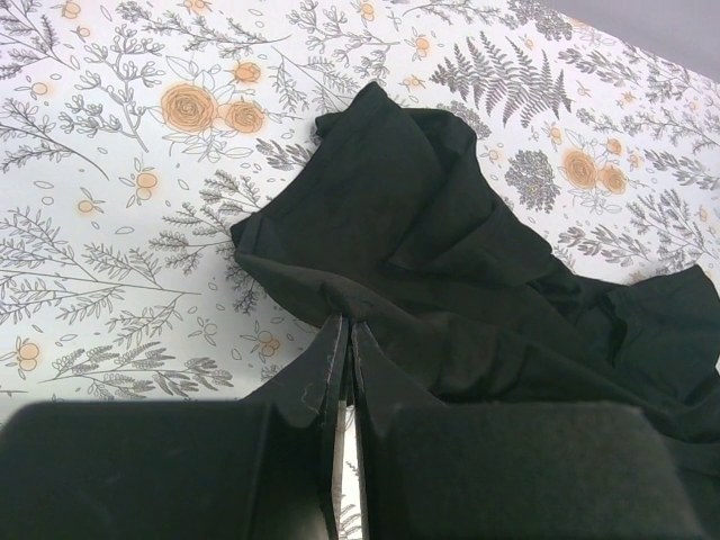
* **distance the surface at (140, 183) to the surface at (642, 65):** 534mm
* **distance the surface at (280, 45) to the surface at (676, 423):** 459mm
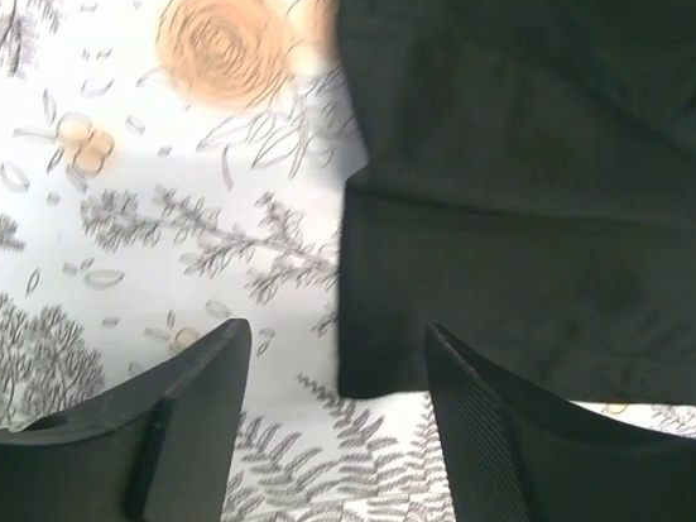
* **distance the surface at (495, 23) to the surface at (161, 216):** 123mm
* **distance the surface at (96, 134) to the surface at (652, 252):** 194mm
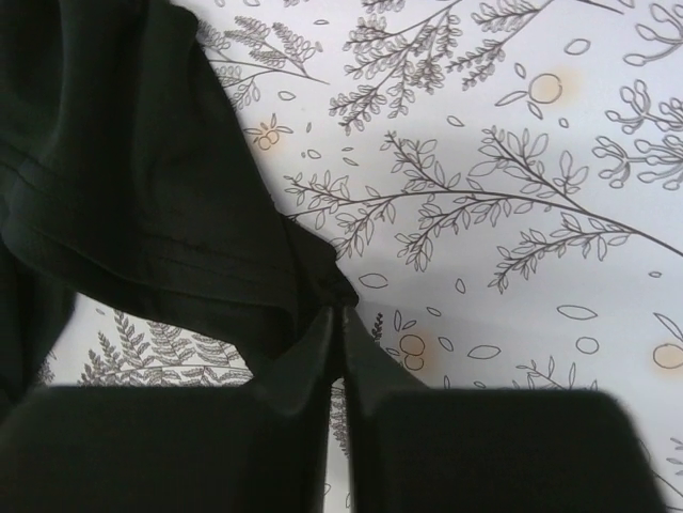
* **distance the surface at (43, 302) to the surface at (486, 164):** 197mm
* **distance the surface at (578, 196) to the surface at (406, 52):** 71mm
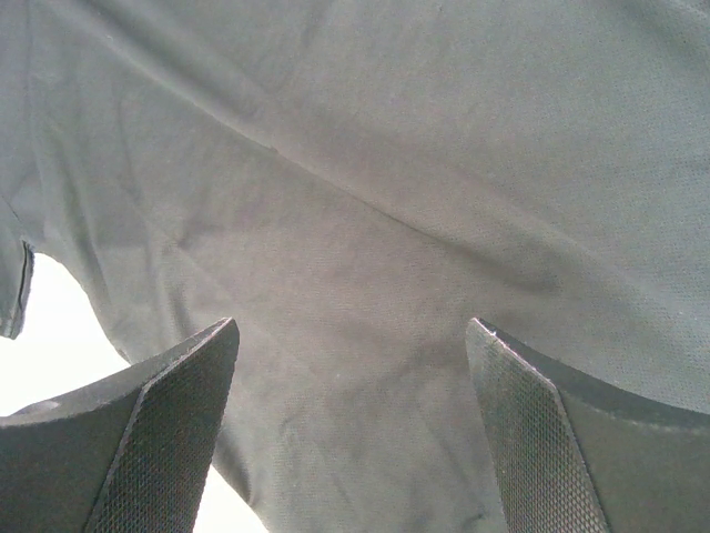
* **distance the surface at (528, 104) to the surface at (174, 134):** 202mm
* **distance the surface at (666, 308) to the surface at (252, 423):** 215mm
